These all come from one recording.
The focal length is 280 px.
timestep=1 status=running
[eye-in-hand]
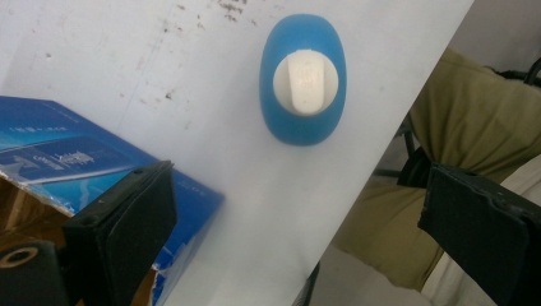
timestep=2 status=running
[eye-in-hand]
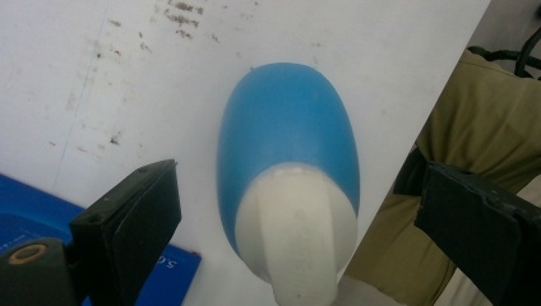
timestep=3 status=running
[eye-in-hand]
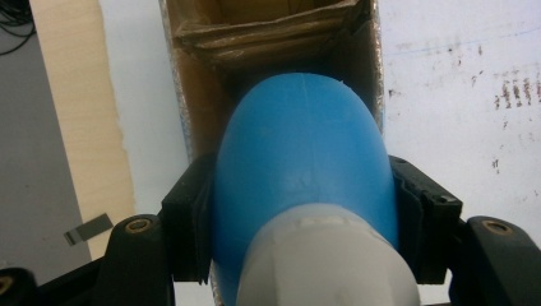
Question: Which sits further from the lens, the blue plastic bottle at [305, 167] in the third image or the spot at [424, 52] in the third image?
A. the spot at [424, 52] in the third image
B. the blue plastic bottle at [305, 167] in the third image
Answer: A. the spot at [424, 52] in the third image

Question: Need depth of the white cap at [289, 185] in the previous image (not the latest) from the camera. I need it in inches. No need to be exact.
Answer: 3 inches.

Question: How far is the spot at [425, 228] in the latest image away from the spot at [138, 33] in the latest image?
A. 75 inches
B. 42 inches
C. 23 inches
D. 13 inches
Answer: D. 13 inches

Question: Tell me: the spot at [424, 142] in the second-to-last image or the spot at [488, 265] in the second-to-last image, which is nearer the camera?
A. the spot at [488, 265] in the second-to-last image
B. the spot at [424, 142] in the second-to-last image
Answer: A. the spot at [488, 265] in the second-to-last image

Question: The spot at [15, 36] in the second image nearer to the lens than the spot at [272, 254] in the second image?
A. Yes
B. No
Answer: B. No

